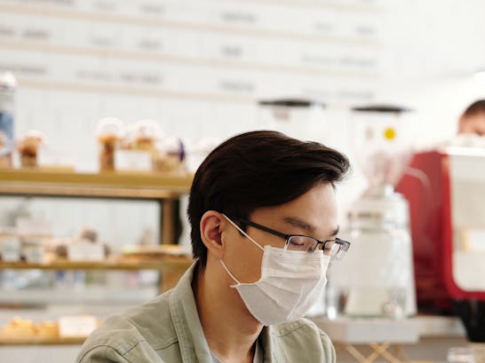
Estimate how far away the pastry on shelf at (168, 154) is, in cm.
341.6
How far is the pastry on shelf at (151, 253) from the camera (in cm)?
334.4
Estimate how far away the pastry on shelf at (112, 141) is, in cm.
340.8
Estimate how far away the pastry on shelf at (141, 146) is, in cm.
339.5
